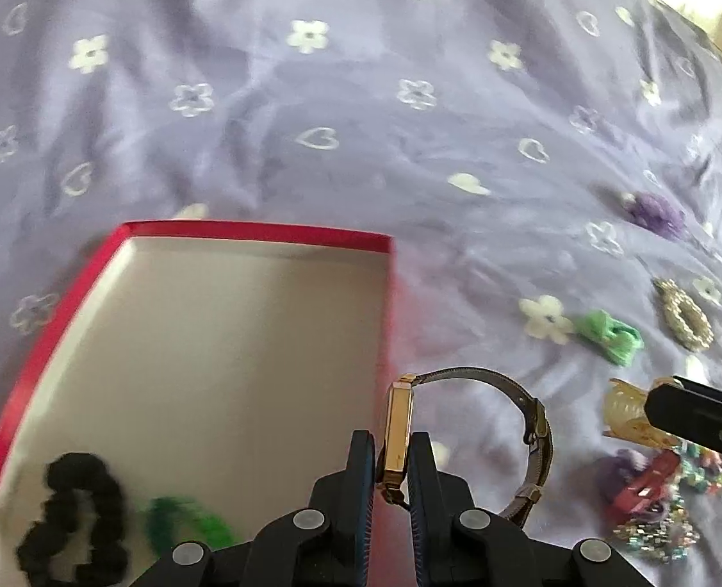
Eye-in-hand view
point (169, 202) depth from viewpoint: 310 mm
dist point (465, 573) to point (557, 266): 274 mm
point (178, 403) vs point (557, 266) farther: point (557, 266)
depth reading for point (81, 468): 146 mm
